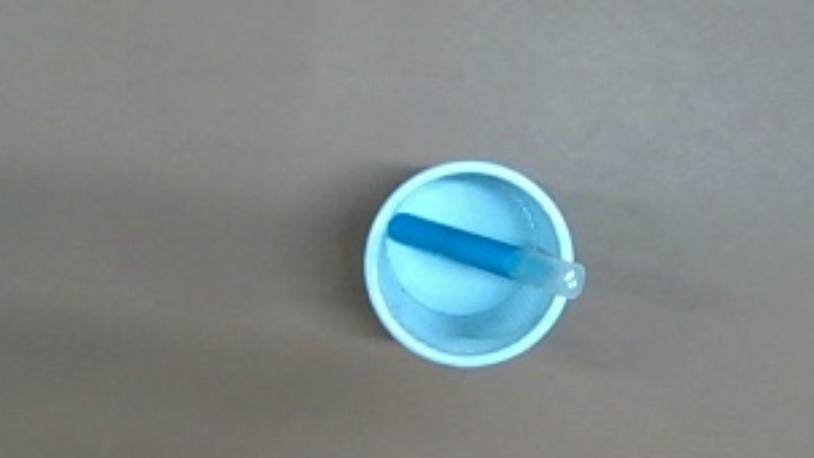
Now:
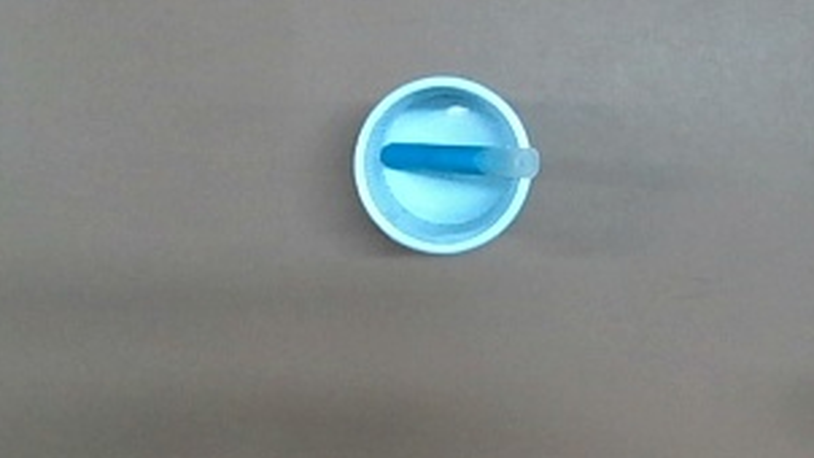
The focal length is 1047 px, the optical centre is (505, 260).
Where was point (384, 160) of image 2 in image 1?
[391, 232]
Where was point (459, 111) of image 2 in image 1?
[493, 197]
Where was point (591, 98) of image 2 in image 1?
[634, 197]
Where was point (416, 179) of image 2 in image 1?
[427, 260]
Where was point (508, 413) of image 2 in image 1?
out of view
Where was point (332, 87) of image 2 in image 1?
[343, 137]
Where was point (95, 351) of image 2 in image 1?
[15, 396]
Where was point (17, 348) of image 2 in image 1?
out of view
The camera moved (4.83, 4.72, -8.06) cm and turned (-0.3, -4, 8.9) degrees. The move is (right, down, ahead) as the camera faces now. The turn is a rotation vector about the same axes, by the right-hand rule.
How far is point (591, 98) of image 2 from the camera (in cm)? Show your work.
Match in image 1: (634, 197)
Lens distortion: small
With the camera's turn undone = (634, 197) rotated by (0.3, 4, -8.9) degrees = (697, 166)
Parallax in x = 697 - 591 = 106 px
Pixels from centre = 697 - 505 = 192 px
Depth = (focal length * move right - pixels from centre * move ahead) / parallax = (1047 * 4.83 - 192 * (-8.06)) / 106 = (5057.01 - (-1547.52)) / 106 = 6604.53 / 106 = 62.3 cm
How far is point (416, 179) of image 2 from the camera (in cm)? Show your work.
Match in image 1: (427, 260)
Lens distortion: small
With the camera's turn undone = (427, 260) rotated by (0.3, 4, -8.9) degrees = (500, 261)
Parallax in x = 500 - 416 = 84 px
Pixels from centre = 500 - 505 = -5 px
Depth = (focal length * move right - pixels from centre * move ahead) / parallax = (1047 * 4.83 - (-5) * (-8.06)) / 84 = (5057.01 - 40.3) / 84 = 5016.71 / 84 = 59.7 cm
